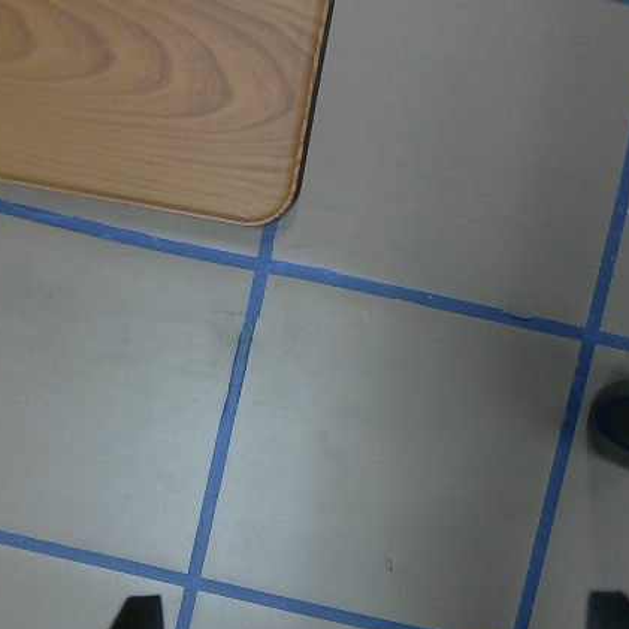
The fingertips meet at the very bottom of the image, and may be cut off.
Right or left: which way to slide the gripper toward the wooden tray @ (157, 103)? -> left
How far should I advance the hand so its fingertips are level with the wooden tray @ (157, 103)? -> 36.2 centimeters
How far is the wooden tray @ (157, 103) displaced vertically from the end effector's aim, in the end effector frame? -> up 20.6 centimeters
